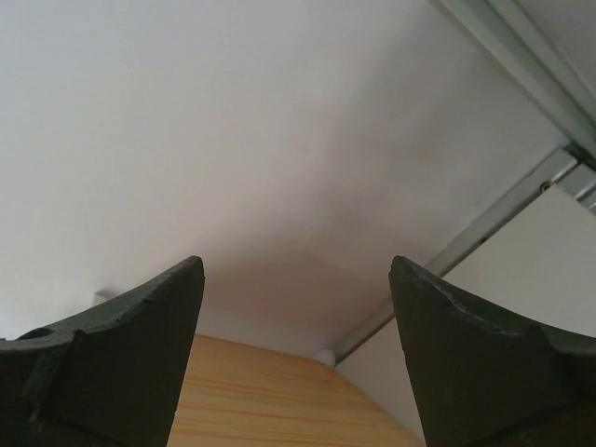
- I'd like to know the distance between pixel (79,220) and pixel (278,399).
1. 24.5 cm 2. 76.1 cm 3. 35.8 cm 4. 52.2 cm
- 1. 24.5 cm
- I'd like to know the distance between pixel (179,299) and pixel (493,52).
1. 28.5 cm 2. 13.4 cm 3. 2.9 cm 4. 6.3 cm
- 1. 28.5 cm
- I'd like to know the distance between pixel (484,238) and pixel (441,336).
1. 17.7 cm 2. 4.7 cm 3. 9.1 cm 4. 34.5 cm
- 4. 34.5 cm
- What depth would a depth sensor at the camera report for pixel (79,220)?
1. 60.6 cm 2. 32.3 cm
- 2. 32.3 cm
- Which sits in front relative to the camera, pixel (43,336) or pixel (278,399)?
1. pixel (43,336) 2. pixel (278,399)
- 1. pixel (43,336)
